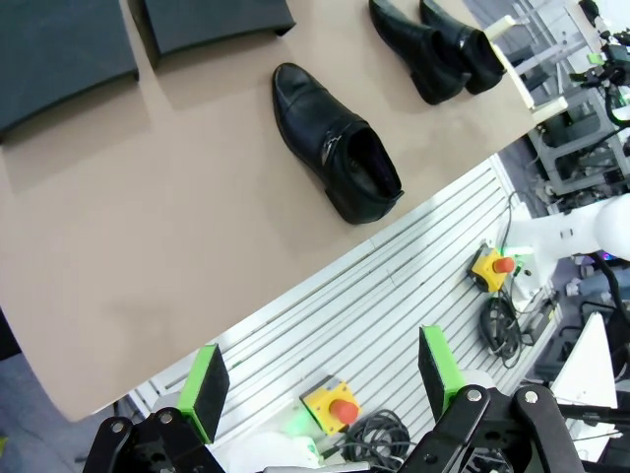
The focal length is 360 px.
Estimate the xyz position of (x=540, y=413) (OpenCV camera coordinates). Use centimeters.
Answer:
(6.2, 4.8, 7.8)

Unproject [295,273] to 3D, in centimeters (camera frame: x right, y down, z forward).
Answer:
(-2.8, 4.3, 49.2)

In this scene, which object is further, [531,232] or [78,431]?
[78,431]

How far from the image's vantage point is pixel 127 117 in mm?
423

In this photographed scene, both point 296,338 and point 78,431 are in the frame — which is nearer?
point 296,338

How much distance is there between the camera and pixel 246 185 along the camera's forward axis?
0.481 m

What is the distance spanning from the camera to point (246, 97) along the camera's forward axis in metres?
0.499

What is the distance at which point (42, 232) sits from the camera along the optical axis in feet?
1.181

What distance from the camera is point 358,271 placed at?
2.258ft

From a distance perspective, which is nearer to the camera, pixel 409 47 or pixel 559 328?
pixel 409 47

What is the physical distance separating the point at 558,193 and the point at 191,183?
2674 millimetres

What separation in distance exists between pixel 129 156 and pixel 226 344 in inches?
13.23

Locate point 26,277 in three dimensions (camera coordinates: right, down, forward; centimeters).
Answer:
(-36.4, 4.4, 34.3)

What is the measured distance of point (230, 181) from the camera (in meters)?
0.473

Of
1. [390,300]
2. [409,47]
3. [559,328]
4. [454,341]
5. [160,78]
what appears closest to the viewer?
[160,78]

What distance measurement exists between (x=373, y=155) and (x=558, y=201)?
2553 mm

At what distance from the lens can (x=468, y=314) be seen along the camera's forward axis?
0.793m

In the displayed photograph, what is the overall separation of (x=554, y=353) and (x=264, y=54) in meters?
2.444

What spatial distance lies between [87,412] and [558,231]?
0.962m

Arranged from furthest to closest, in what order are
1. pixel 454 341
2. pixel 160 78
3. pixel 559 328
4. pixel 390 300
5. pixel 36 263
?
pixel 559 328
pixel 454 341
pixel 390 300
pixel 160 78
pixel 36 263

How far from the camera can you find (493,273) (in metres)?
0.762

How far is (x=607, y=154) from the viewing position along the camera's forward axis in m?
1.814

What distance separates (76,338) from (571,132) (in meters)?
2.862
